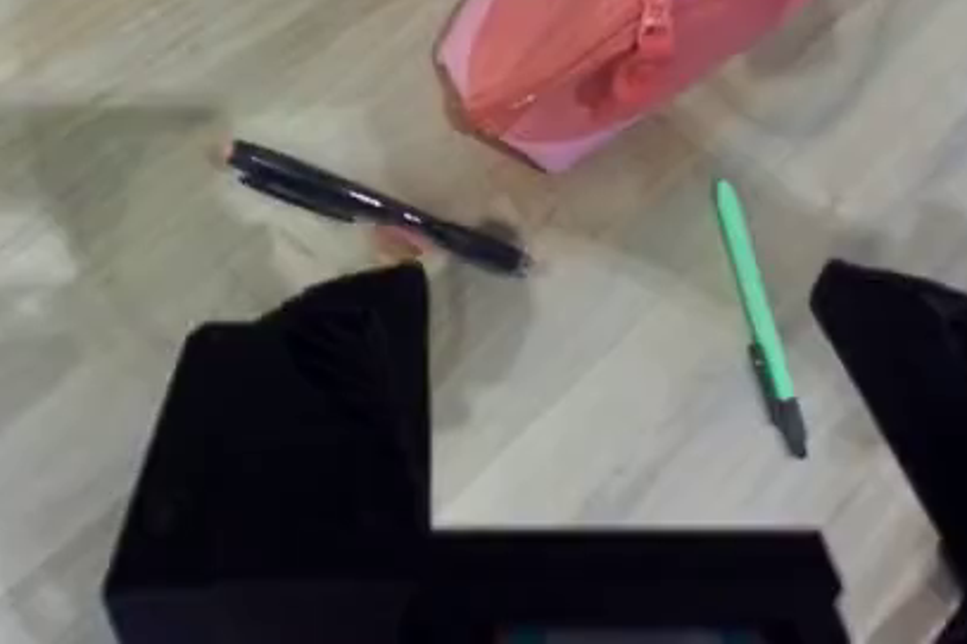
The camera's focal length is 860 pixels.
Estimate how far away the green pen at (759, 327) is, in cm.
43.5
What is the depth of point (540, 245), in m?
0.380
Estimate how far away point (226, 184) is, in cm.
32.5
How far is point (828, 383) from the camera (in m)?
0.447
